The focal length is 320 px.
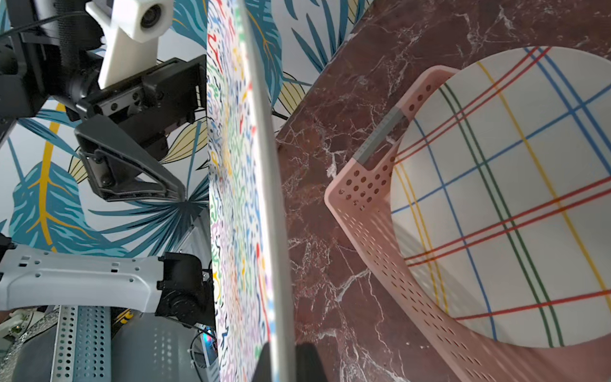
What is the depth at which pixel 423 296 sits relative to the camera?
36.3 centimetres

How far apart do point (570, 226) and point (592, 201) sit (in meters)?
0.02

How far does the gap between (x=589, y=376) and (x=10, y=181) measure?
2.903 ft

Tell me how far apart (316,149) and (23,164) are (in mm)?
579

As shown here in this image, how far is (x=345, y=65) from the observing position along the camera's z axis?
67.8 centimetres

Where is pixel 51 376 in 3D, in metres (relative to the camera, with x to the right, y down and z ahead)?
(-0.512, 0.348, 0.635)

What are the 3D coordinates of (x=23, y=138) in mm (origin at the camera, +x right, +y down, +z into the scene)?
(-545, -94, 583)

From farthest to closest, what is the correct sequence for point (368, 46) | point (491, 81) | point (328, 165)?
1. point (368, 46)
2. point (328, 165)
3. point (491, 81)

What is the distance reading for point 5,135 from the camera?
283 millimetres

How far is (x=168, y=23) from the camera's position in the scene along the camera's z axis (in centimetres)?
22.3

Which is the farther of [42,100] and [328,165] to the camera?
[328,165]

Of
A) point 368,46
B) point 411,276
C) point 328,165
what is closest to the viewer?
point 411,276

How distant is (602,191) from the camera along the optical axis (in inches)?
10.15

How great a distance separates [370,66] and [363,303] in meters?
0.41

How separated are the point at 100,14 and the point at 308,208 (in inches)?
16.17

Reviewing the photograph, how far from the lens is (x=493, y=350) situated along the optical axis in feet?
1.03

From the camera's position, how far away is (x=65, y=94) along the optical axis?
282 millimetres

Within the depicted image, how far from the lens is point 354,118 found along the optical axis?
0.58 m

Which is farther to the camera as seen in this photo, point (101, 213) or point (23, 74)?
point (101, 213)

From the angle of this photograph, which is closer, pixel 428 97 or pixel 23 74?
pixel 23 74

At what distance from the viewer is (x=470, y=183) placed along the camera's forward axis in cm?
34.7

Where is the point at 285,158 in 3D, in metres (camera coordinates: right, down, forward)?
(-0.045, -0.065, 0.680)

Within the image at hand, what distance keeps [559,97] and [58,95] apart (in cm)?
44.8
